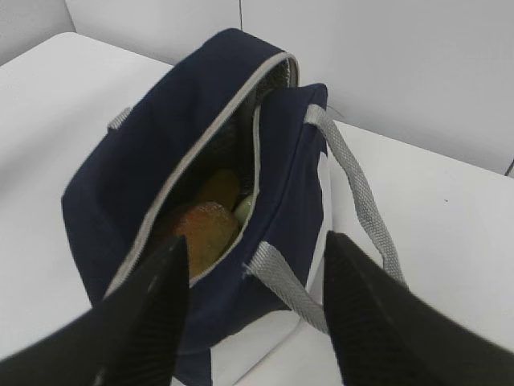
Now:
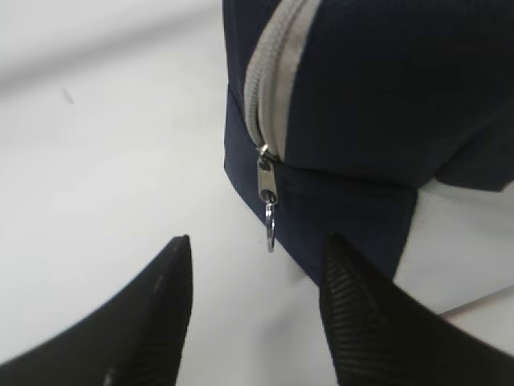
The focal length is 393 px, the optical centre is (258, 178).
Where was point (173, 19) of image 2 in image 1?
[27, 159]
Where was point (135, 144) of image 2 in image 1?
[29, 302]
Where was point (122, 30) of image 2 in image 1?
out of view
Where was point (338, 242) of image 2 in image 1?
on the gripper
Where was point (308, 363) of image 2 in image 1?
out of view
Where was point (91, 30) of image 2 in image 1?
out of view
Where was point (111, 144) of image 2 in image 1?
[9, 307]
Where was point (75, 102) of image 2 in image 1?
out of view
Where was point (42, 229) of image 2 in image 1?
out of view
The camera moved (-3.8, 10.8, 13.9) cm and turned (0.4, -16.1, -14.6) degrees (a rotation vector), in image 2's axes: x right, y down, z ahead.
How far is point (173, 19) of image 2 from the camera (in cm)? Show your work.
In image 1: (27, 159)
Lens distortion: small
Corrected for the turn = (27, 159) rotated by (-0.4, 16.1, 14.6) degrees = (167, 125)
Parallax in y = 125 - 19 = 106 px
Pixels from centre = 125 - 178 = -53 px
Depth = (focal length * move down - pixels from centre * move ahead) / parallax = (393 * 10.8 - (-53) * 13.9) / 106 = (4244.4 - (-736.7)) / 106 = 4981.1 / 106 = 47.0 cm
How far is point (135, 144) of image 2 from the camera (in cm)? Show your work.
In image 1: (29, 302)
Lens distortion: small
Corrected for the turn = (29, 302) rotated by (-0.4, 16.1, 14.6) degrees = (137, 249)
Parallax in y = 249 - 144 = 105 px
Pixels from centre = 249 - 178 = 71 px
Depth = (focal length * move down - pixels from centre * move ahead) / parallax = (393 * 10.8 - 71 * 13.9) / 105 = (4244.4 - 986.9) / 105 = 3257.5 / 105 = 31.0 cm
